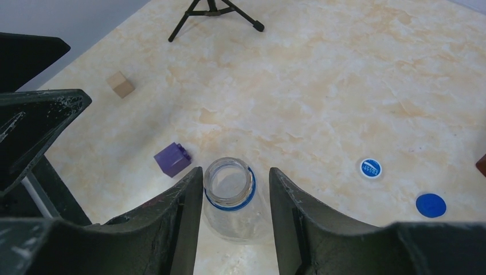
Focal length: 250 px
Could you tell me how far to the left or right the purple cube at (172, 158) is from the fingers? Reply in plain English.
9.9 cm to the left to line up with the purple cube at (172, 158).

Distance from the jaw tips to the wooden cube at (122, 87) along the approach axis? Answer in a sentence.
I'd say 27.9 cm.

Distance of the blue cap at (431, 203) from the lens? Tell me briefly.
About 31.6 cm from the camera.

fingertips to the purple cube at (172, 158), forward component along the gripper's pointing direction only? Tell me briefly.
Something like 13.2 cm.

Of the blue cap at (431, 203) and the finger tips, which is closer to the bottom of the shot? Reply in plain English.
The blue cap at (431, 203) is closer to the bottom edge than the finger tips.

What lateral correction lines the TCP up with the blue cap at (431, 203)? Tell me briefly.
Approximately 24.7 cm to the right.

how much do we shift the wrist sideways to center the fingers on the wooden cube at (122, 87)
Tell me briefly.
Best guess: 21.4 cm to the left.

